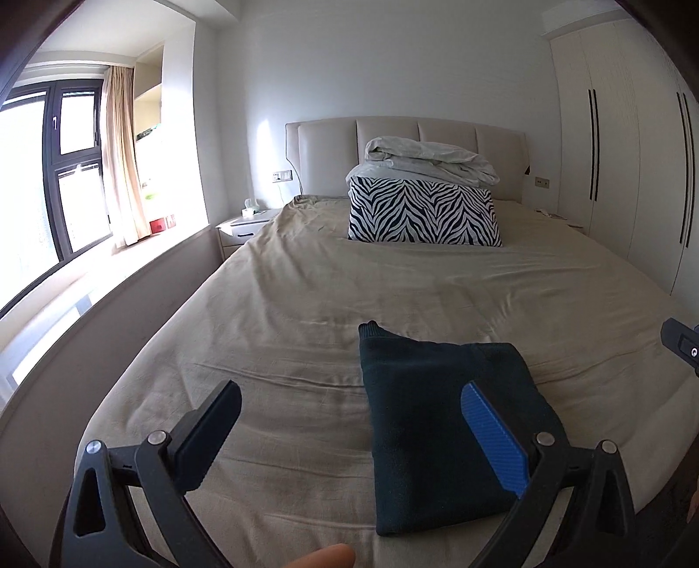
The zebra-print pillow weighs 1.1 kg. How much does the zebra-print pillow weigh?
1.1 kg

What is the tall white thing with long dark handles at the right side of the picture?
A wardrobe

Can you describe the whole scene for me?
This is a bright bedroom with a large bed covered in a beige sheet, with a zebra-print pillow and a bundled pale duvet near the padded headboard. A dark folded garment or cloth lies near the foot of the bed, with dark gripper jaws in the foreground. There is a window with a curtain on the left and a white wardrobe on the right.

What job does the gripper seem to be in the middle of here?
It seems to be folding a dark piece of clothing or cloth.

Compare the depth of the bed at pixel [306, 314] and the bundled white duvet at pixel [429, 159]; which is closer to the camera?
the bed

